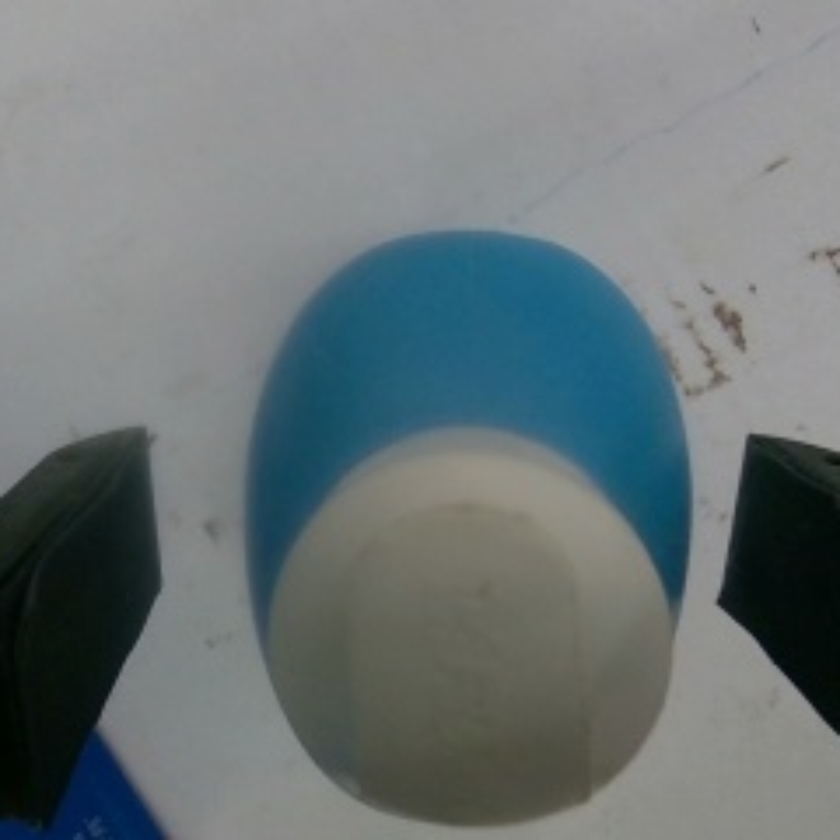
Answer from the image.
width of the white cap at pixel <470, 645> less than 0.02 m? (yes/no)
No
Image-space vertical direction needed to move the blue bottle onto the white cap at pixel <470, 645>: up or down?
Down
